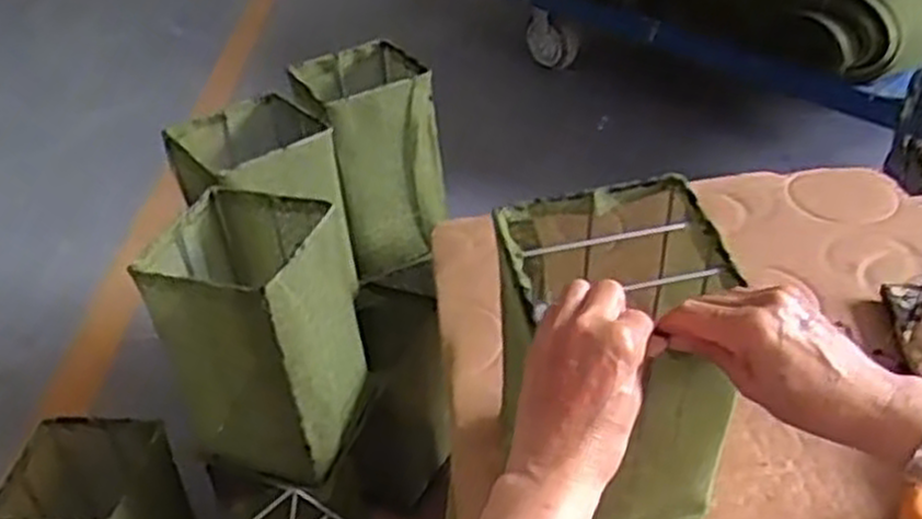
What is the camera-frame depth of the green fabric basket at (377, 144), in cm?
111.7
